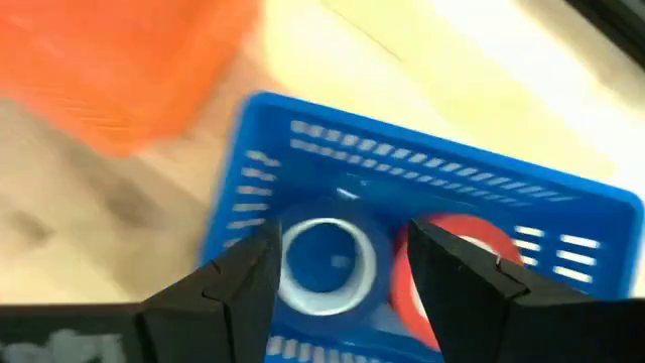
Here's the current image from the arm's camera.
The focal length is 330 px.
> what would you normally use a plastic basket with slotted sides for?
It's normally used for holding and organizing small items.
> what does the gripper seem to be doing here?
It seems to be picking a roll out of a container or placing one into it.
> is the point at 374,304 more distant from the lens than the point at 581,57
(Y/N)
N
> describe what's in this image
A blurry wrist-camera view shows black gripper fingers over a blue slotted plastic basket holding a blue roll and a red roll that look like tape, with an orange object beside it on a light wood-like surface.
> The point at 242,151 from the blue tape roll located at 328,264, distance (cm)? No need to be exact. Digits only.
8
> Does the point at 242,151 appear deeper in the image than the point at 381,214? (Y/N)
N
